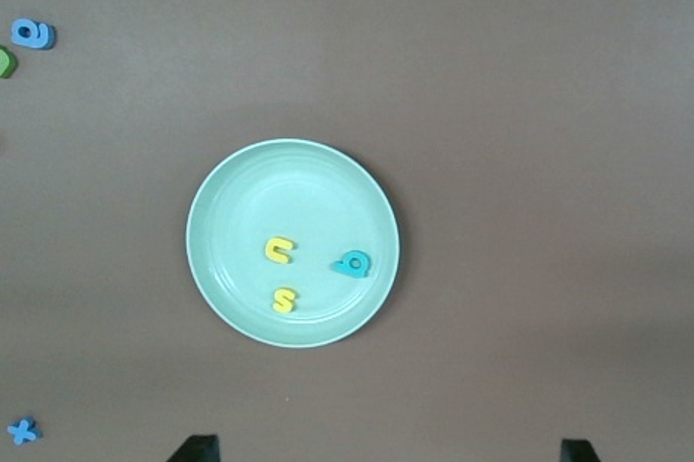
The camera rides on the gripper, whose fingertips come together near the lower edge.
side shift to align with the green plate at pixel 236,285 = left by 18 cm
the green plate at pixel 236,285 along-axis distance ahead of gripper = 40 cm
